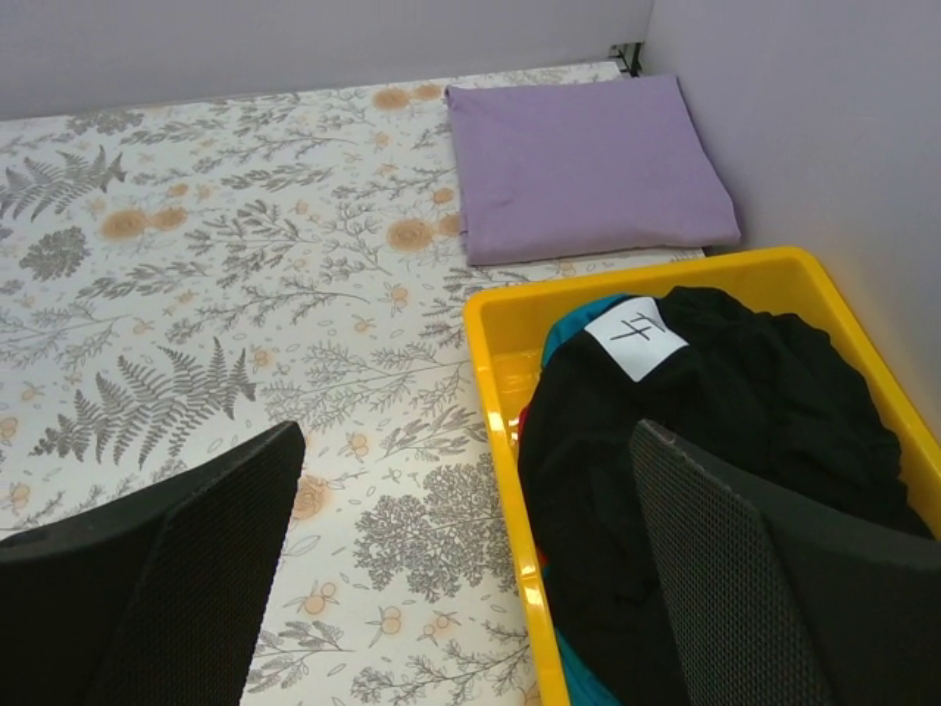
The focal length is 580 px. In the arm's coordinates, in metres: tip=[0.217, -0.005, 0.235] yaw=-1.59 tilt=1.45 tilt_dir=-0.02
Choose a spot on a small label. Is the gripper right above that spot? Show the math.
Small label: pixel (632, 331)
Where the gripper would land: (481, 604)
Error right in the picture: about 0.088 m
Error up in the picture: about 0.124 m
Picture right, in the arm's axes = (cos(yaw), sin(yaw)) = (cos(-1.59), sin(-1.59)) = (-0.019, -1.000)
Picture up, in the arm's axes = (-sin(yaw), cos(yaw)) = (1.000, -0.019)
Move = error right * picture right + error up * picture up = 0.088 * (-0.019, -1.000) + 0.124 * (1.000, -0.019) = (0.122, -0.090) m
New position = tip + move = (0.217, -0.005) + (0.122, -0.090) = (0.339, -0.095) m
Distance to move = sqrt(0.122^2 + (-0.090)^2) = 0.152 m
Lined up (within 0.02 m)? 0.152 >= 0.02, so no
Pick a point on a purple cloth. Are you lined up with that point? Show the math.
Purple cloth: pixel (590, 168)
Where the gripper would land: (481, 604)
Error right in the picture: about 0.101 m
Error up in the picture: about 0.358 m
Picture right, in the arm's axes = (cos(yaw), sin(yaw)) = (cos(-1.59), sin(-1.59)) = (-0.019, -1.000)
Picture up, in the arm's axes = (-sin(yaw), cos(yaw)) = (1.000, -0.019)
Move = error right * picture right + error up * picture up = 0.101 * (-0.019, -1.000) + 0.358 * (1.000, -0.019) = (0.356, -0.108) m
New position = tip + move = (0.217, -0.005) + (0.356, -0.108) = (0.573, -0.113) m
Distance to move = sqrt(0.356^2 + (-0.108)^2) = 0.372 m
Lined up (within 0.02 m)? 0.372 >= 0.02, so no
